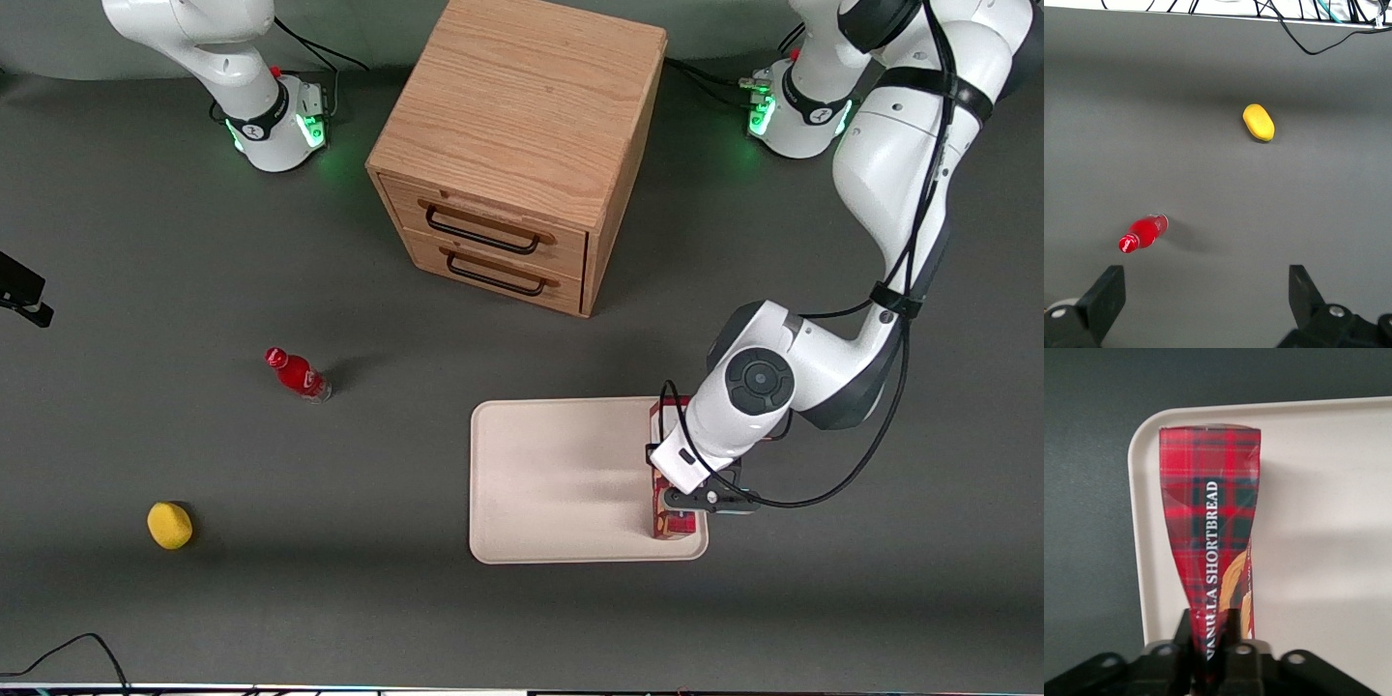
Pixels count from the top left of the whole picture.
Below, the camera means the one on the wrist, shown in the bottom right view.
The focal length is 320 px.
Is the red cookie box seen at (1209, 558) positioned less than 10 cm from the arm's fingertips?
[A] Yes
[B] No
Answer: A
